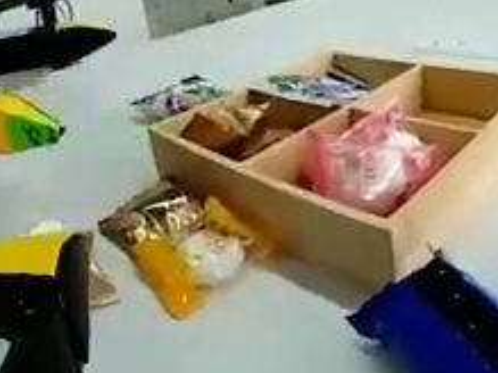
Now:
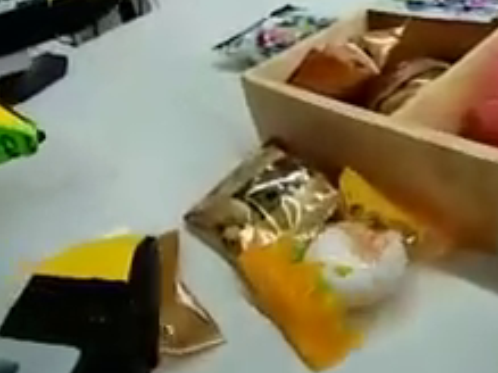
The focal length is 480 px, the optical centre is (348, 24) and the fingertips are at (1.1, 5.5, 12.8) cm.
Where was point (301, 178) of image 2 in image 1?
[182, 202]
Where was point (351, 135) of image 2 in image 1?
[216, 175]
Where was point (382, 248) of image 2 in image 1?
[226, 247]
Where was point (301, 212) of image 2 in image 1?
[179, 224]
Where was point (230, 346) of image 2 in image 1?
[123, 302]
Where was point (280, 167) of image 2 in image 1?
[169, 193]
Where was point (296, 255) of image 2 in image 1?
[171, 248]
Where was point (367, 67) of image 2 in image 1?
[237, 130]
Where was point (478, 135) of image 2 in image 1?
[299, 181]
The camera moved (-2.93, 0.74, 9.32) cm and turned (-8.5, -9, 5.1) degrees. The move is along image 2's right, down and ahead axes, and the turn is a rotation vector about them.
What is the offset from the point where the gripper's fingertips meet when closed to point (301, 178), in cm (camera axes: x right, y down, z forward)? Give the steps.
In image 1: (182, 202)
Lens distortion: too large to triangulate
Estimated depth ≈ 19.9 cm
Right of the camera ≈ -2.0 cm
Down from the camera ≈ 6.6 cm
Offset = (right, down, depth) − fingertips = (-2.0, 6.6, 19.9) − (1.1, 5.5, 12.8) = (-3.1, 1.1, 7.1) cm
Is that point where the fingertips would close? no
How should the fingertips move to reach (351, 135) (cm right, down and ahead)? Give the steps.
In image 1: (216, 175)
Lens distortion: too large to triangulate
Estimated depth ≈ 18.7 cm
Right of the camera = (x − centre x) × depth ÷ focal length = (351 − 348) × 18.7 ÷ 480 = 0.1 cm
Down from the camera = (y − centre y) × depth ÷ focal length = (135 − 24) × 18.7 ÷ 480 = 4.3 cm
Offset = (right, down, depth) − fingertips = (0.1, 4.3, 18.7) − (1.1, 5.5, 12.8) = (-1.0, -1.2, 5.9) cm
Is that point where the fingertips would close? no
